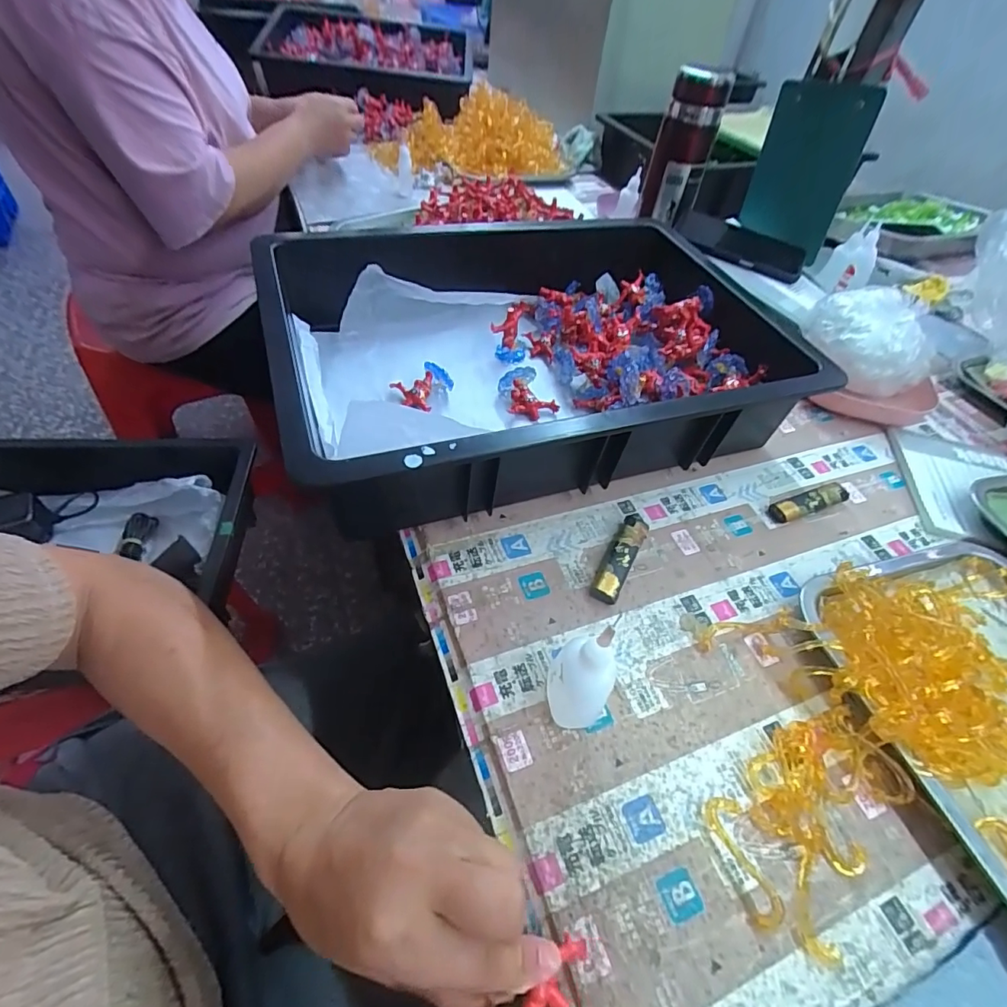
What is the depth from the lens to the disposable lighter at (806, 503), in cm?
44.1
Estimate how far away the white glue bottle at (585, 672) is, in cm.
27.9
